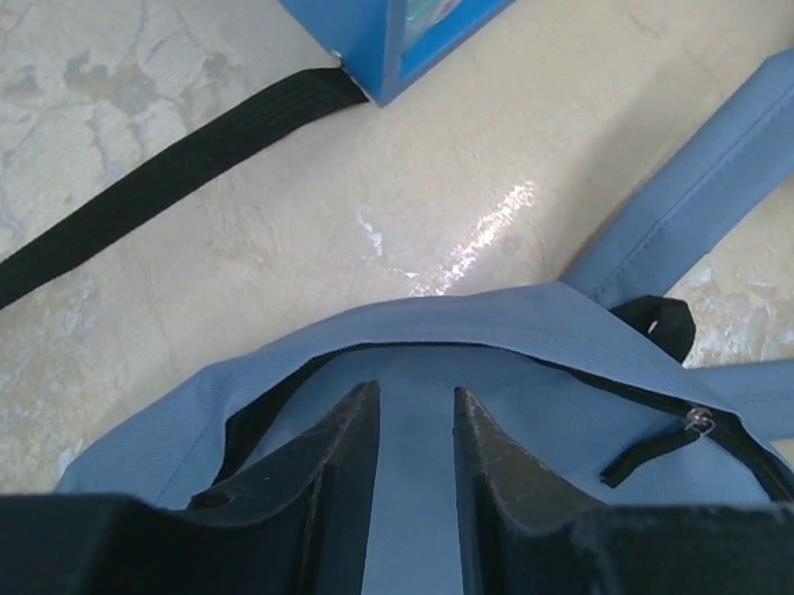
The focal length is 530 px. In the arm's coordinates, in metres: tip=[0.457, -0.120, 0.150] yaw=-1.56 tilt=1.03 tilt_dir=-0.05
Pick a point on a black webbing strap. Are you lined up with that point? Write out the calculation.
Black webbing strap: pixel (307, 95)
Going straight down, the gripper lands at: (404, 403)
Gap right in the picture: about -0.054 m
Gap up in the picture: about 0.164 m
Picture right, in the arm's axes = (cos(yaw), sin(yaw)) = (cos(-1.56), sin(-1.56)) = (0.011, -1.000)
Picture up, in the arm's axes = (-sin(yaw), cos(yaw)) = (1.000, 0.011)
Move = gap right * picture right + gap up * picture up = -0.054 * (0.011, -1.000) + 0.164 * (1.000, 0.011) = (0.163, 0.056) m
New position = tip + move = (0.457, -0.120) + (0.163, 0.056) = (0.620, -0.064) m
Distance to move = sqrt(0.163^2 + 0.056^2) = 0.172 m
Lined up (within 0.02 m)? 0.172 >= 0.02, so no
